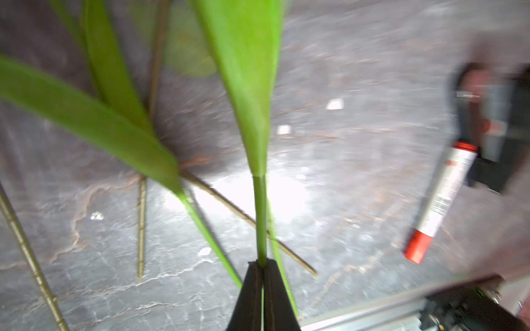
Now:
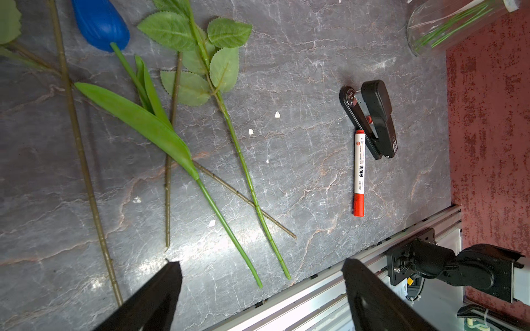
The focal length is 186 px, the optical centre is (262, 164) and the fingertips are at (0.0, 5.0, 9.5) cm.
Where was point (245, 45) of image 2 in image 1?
out of view
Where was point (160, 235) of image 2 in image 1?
[131, 260]
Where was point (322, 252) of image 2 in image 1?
[345, 291]
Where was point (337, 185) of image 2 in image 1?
[394, 215]
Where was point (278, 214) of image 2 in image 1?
[299, 246]
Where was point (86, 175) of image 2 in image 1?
[11, 177]
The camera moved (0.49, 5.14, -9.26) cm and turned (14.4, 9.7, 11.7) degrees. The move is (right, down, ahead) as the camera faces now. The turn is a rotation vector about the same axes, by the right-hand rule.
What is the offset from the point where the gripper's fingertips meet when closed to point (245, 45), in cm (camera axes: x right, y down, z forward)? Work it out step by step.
Match in image 1: out of view, so can't triangulate
Estimated depth ~ 24.0 cm
Right of the camera ~ -2.2 cm
Down from the camera ~ -14.3 cm
Offset = (right, down, depth) - fingertips = (-2.2, -14.3, 24.0) - (0.0, 5.0, 9.5) = (-2.2, -19.3, 14.5) cm
Between the fingers? no
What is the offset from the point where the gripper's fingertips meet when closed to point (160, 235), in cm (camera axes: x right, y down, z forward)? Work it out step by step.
Match in image 1: (131, 260)
Lens distortion: small
Without the rotation = (131, 260) rotated by (-14.4, -9.7, -11.7) degrees = (75, 397)
Disparity in y = 397 - 235 = 162 px
Pixels from centre = 397 - 164 = 233 px
Depth = (focal length * move down - pixels from centre * move ahead) / disparity = (186 * 5.14 - 233 * (-9.26)) / 162 = (956.04 - (-2157.58)) / 162 = 3113.62 / 162 = 19.2 cm
Right of the camera ~ -10.5 cm
Down from the camera ~ 6.9 cm
Offset = (right, down, depth) - fingertips = (-10.5, 6.9, 19.2) - (0.0, 5.0, 9.5) = (-10.5, 1.9, 9.7) cm
Between the fingers? no
